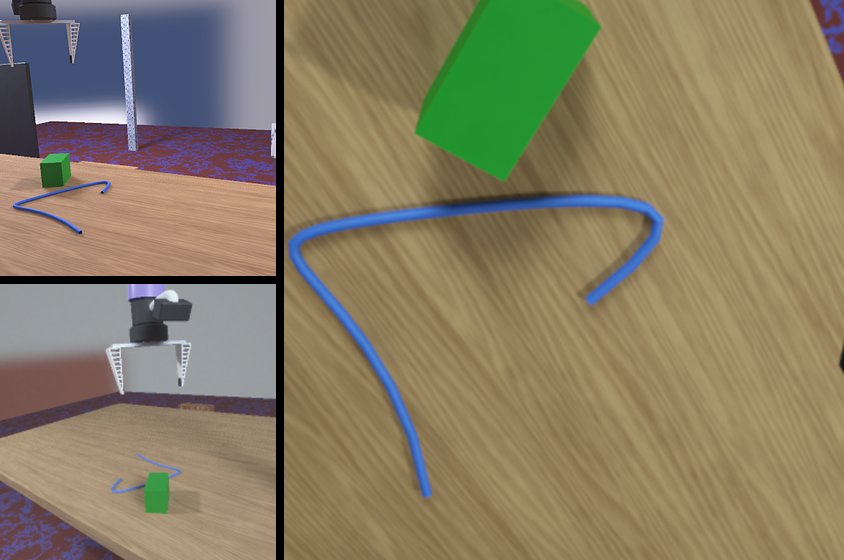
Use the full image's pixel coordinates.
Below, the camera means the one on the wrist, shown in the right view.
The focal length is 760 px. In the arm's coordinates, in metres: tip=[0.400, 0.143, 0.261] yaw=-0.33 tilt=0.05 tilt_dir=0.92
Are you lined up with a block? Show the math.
Block: pixel (506, 70)
Spot straight below the gripper: (497, 73)
Error right in the image ≈ 0.004 m
Error up in the image ≈ 0.001 m
Image right, in the arm's axes = (cos(yaw), sin(yaw)) = (cos(-0.33), sin(-0.33)) = (0.946, -0.324)
Image up, in the arm's axes = (-sin(yaw), cos(yaw)) = (0.324, 0.946)
Move = error right × image right + error up × image up = 0.004 × (0.946, -0.324) + 0.001 × (0.324, 0.946) = (0.004, 0.000) m
Target = tip + move = (0.400, 0.143) + (0.004, 0.000) = (0.404, 0.143) m
Distance to move = √(0.004² + 0.000²) = 0.004 m
Lined up (within 0.02 m)? 0.004 < 0.02, so yes
